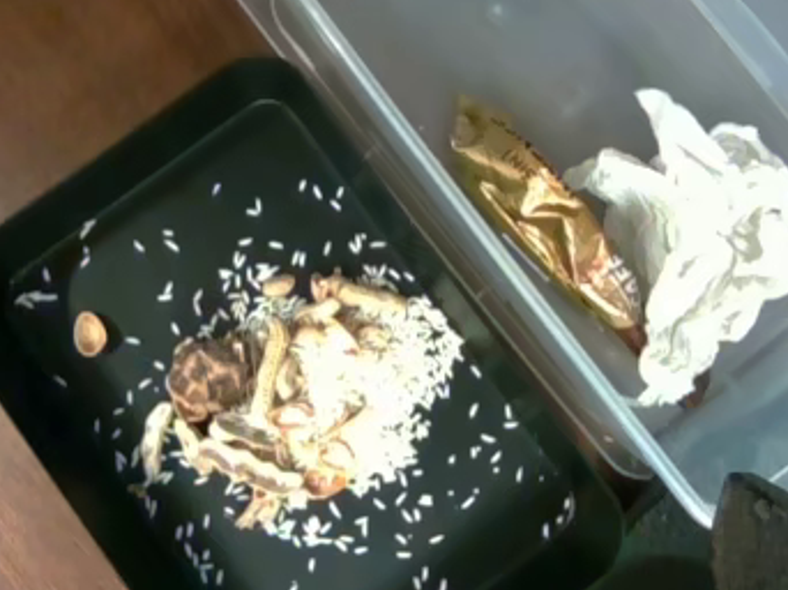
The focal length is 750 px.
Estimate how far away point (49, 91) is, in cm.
36.7
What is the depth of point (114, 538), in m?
0.339
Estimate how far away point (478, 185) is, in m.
0.345
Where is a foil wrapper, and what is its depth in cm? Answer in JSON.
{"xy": [521, 194], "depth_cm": 33.4}
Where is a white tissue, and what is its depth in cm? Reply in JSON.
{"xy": [720, 247], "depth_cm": 31.2}
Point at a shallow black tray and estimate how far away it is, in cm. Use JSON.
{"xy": [233, 155], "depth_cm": 36.2}
